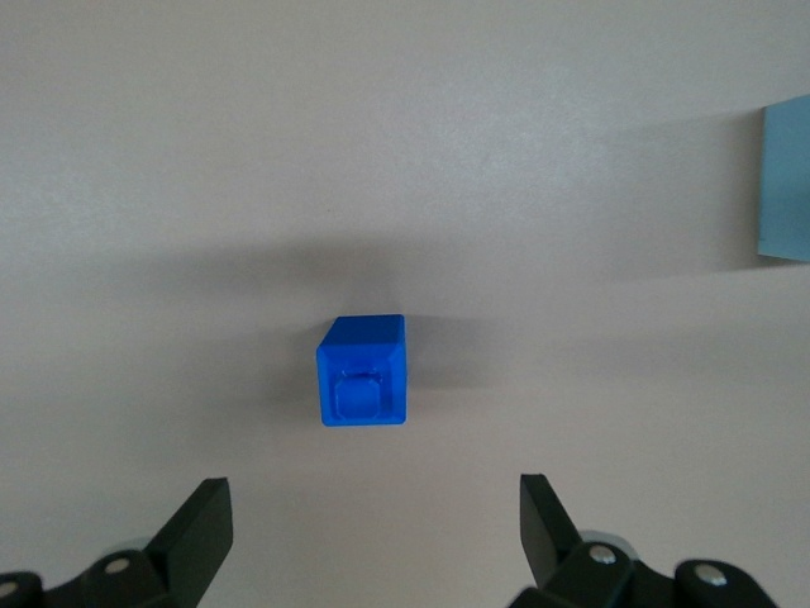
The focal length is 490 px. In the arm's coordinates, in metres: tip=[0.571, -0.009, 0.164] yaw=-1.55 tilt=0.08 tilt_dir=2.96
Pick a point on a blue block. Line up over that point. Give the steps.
Blue block: pixel (361, 354)
Where the gripper would land: (395, 368)
Error right in the picture ≈ -0.018 m
Error up in the picture ≈ 0.007 m
Picture right, in the arm's axes = (cos(yaw), sin(yaw)) = (cos(-1.55), sin(-1.55)) = (0.021, -1.000)
Picture up, in the arm's axes = (-sin(yaw), cos(yaw)) = (1.000, 0.021)
Move = error right × picture right + error up × picture up = -0.018 × (0.021, -1.000) + 0.007 × (1.000, 0.021) = (0.007, 0.018) m
Goal = tip + move = (0.571, -0.009) + (0.007, 0.018) = (0.578, 0.009) m
Length of the move = √(0.007² + 0.018²) = 0.019 m
Lined up already (within 0.02 m)? 0.019 < 0.02, so yes
